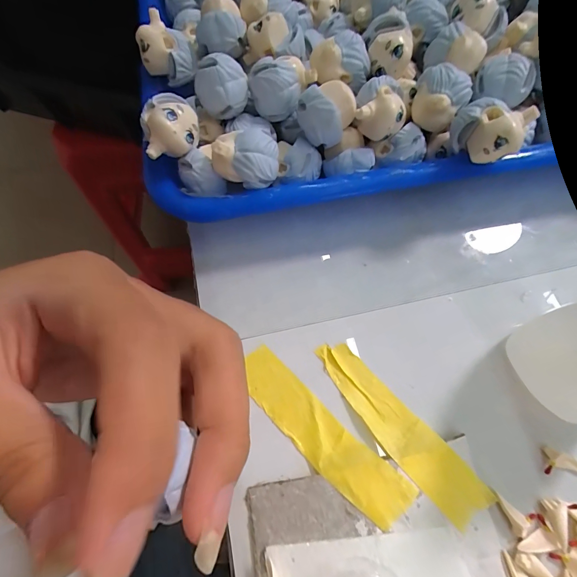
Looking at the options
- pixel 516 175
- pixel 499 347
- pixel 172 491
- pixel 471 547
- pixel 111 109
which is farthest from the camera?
pixel 111 109

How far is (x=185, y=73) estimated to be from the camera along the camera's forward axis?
0.155m

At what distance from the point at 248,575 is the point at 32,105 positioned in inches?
27.63

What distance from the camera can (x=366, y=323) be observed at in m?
0.151

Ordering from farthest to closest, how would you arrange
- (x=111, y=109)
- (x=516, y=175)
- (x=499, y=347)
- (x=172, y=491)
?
(x=111, y=109) → (x=516, y=175) → (x=499, y=347) → (x=172, y=491)

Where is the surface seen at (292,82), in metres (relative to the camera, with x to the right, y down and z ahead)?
(0.002, -0.089, 0.139)

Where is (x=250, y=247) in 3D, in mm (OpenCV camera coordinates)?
(-18, -20, 156)

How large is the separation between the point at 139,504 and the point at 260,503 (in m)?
0.080

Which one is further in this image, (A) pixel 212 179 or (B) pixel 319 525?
(A) pixel 212 179

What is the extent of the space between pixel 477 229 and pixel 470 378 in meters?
0.078

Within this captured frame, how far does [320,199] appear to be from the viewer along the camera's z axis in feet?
0.474

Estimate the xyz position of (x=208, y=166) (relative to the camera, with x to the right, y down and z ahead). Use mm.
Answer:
(-35, -53, 140)

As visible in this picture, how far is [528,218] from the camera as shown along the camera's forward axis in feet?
0.555

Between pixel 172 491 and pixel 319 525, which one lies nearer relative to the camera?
pixel 172 491

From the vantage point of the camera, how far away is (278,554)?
11.6cm

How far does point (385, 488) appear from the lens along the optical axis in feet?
0.400

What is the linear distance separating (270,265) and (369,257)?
1.97 inches

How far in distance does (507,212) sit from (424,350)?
89mm

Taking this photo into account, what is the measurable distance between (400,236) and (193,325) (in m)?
0.115

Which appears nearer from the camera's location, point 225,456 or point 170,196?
point 225,456

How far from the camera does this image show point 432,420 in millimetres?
134

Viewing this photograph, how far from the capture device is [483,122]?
0.424 ft

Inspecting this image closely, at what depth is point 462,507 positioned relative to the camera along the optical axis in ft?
0.399
